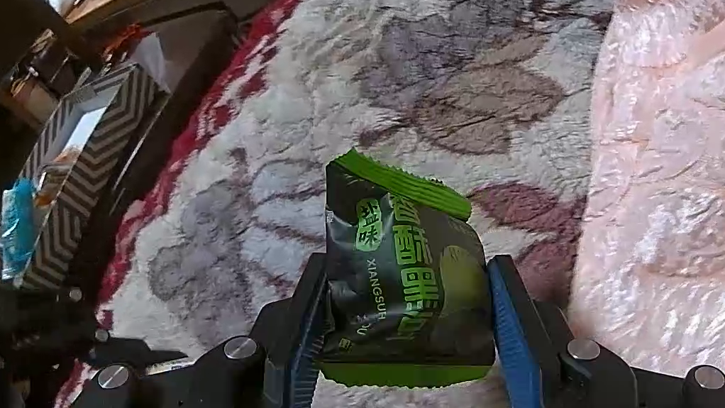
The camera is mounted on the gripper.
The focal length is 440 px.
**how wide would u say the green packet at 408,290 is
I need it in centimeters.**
My estimate is 3.8 cm.

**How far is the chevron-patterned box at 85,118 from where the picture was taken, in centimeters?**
The depth is 44.6 cm.

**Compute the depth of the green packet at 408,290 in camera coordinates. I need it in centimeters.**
Somewhere near 9.2 cm.

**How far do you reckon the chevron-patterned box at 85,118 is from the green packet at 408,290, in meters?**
It comes to 0.551 m.

